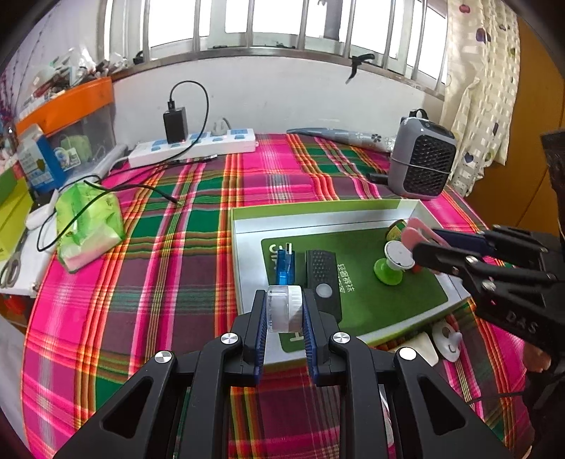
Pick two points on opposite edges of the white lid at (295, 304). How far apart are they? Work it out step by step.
True size: about 2.6 cm
Edges: (295, 285), (295, 332)
Size in pixels = 332 - 285 = 47 px
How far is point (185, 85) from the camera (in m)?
0.417
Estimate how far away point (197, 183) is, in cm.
29.3
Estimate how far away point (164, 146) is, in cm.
34.3
